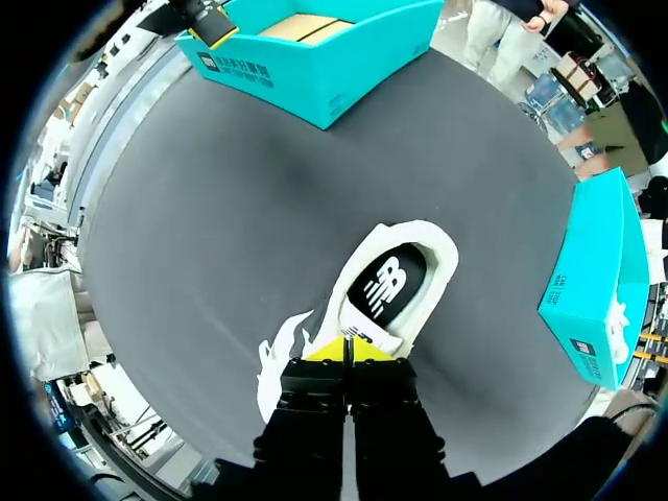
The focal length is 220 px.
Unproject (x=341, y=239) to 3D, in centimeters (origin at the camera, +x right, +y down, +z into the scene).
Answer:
(-1.0, -2.0, 25.1)

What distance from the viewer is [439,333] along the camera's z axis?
24.5 cm

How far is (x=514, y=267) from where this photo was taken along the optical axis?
0.811 feet

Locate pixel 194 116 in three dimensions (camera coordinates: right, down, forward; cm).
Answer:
(-28.8, -26.0, 26.5)

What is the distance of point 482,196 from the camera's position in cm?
25.2

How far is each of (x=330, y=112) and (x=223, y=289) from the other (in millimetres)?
263

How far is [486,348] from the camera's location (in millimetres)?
243

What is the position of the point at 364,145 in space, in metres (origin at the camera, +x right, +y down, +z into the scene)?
(0.018, -0.143, 0.256)

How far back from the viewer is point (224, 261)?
0.252 metres

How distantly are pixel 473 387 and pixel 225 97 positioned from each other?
0.620 meters

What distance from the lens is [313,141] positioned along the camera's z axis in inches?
10.14

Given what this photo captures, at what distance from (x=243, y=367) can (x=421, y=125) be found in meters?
0.414

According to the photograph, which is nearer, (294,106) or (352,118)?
(294,106)

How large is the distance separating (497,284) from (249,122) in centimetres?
42.4

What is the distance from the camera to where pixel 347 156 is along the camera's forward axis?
10.07 inches

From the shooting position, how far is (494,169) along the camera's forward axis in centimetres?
25.4

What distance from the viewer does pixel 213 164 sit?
10.19 inches

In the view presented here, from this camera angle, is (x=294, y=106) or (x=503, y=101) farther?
(x=503, y=101)

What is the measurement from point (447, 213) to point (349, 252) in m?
0.131

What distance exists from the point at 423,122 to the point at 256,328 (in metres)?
0.357

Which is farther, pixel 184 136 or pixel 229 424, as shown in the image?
pixel 184 136
